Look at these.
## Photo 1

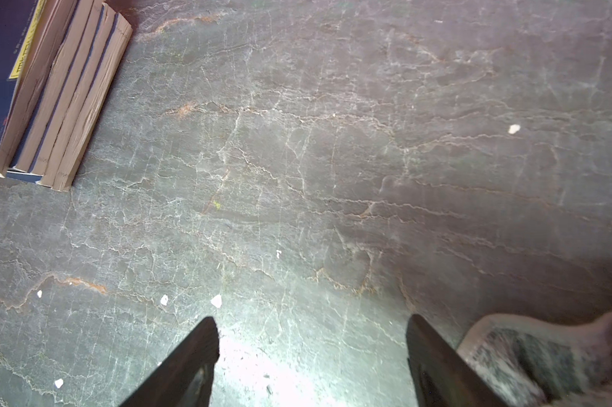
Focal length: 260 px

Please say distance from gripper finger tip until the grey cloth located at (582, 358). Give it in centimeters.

13 cm

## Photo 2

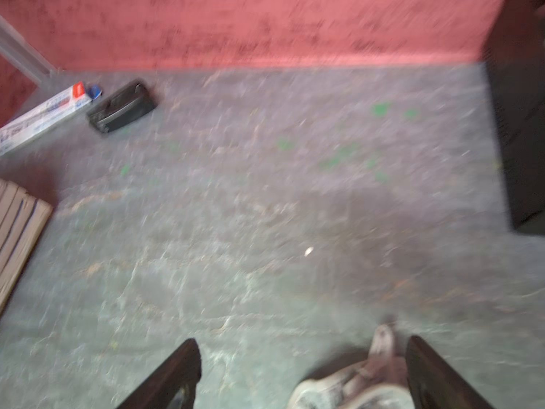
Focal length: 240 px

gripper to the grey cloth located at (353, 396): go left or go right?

right

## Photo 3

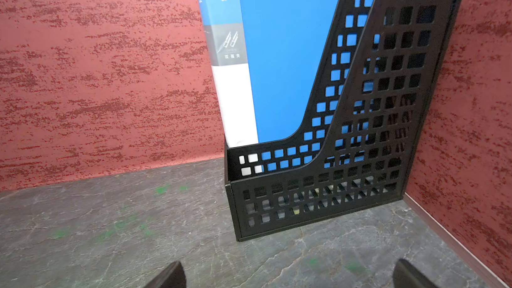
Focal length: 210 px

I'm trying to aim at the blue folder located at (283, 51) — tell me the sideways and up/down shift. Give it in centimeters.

left: 1 cm / up: 8 cm

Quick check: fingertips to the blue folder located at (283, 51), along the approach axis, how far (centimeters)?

24 cm

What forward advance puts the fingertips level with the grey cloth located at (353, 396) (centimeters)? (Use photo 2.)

4 cm

